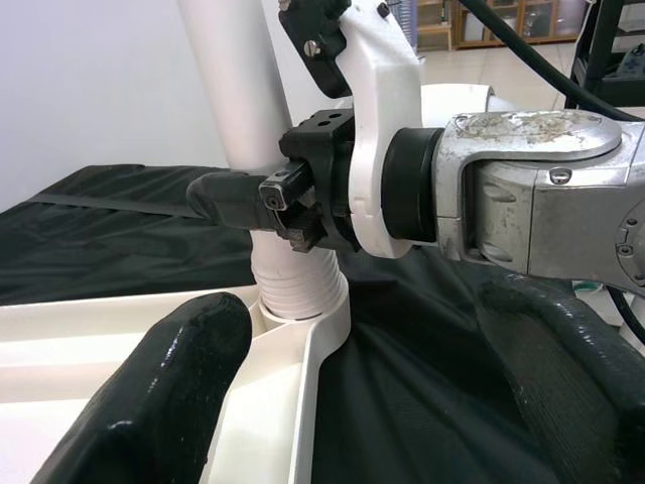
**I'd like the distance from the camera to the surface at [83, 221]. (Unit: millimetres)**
Estimated at 440 millimetres.

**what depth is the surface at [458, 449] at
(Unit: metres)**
About 0.194 metres.

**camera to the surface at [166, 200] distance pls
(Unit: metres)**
Close to 0.451 metres.

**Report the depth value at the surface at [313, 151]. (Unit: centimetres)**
Its depth is about 16.2 centimetres.

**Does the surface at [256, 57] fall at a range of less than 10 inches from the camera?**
yep

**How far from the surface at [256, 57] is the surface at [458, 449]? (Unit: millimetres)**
About 205 millimetres apart.

